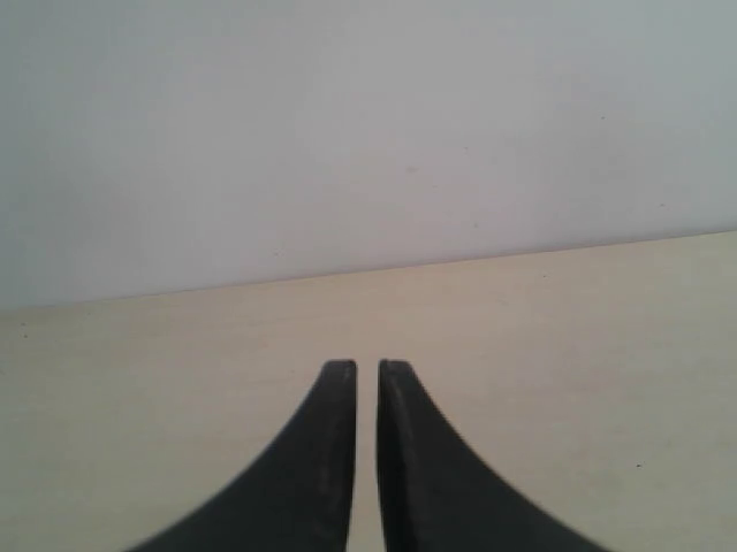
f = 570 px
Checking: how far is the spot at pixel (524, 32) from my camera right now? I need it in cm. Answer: 62.2 centimetres
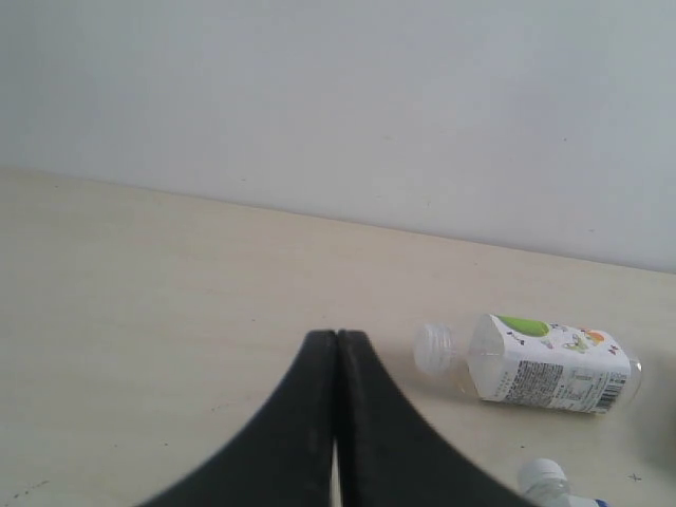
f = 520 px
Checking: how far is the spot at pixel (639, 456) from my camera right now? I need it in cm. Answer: 42.0 centimetres
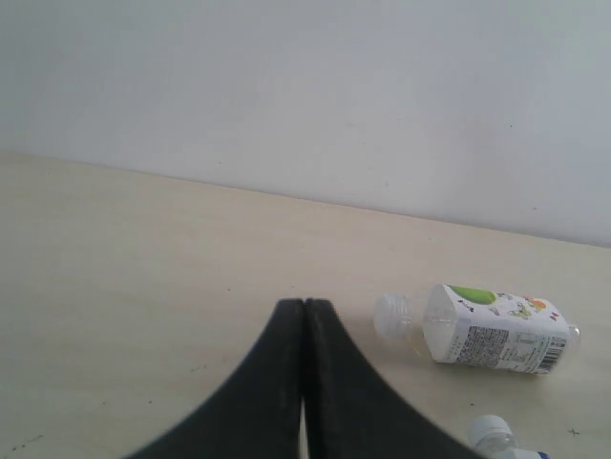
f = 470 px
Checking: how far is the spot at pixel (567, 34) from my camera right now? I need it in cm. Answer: 62.5 centimetres
